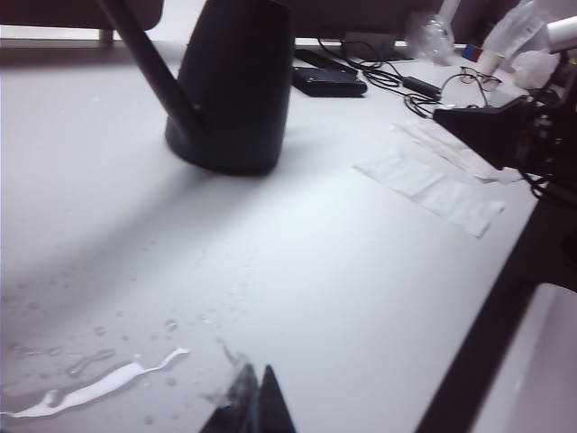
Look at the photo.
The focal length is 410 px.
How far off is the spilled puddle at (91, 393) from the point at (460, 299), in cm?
My estimate is 30.7 centimeters.
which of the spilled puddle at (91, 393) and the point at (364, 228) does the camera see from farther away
The point at (364, 228), I'd say.
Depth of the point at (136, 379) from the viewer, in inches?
9.2 inches.
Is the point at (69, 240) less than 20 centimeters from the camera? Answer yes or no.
No.
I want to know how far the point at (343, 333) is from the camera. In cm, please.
Maybe 30.5 centimeters.
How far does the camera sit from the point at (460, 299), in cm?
It's roughly 38.0 centimeters from the lens.
